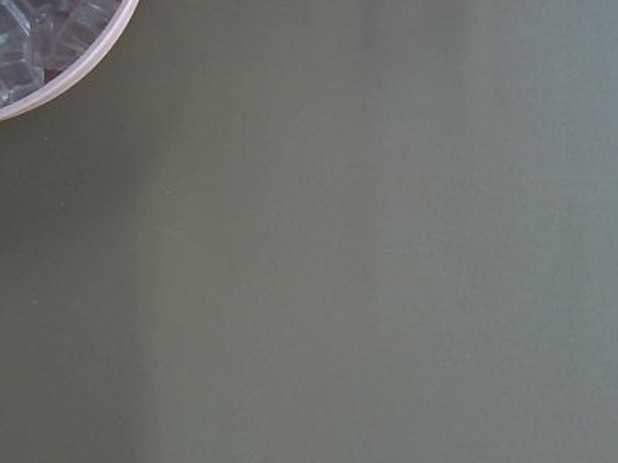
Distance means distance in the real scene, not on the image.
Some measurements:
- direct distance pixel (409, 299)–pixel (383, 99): 0.109 m
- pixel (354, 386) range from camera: 0.383 m
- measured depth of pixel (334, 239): 0.379 m
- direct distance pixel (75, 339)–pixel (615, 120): 0.314 m
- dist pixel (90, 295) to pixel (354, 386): 0.150 m
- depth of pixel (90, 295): 0.371 m
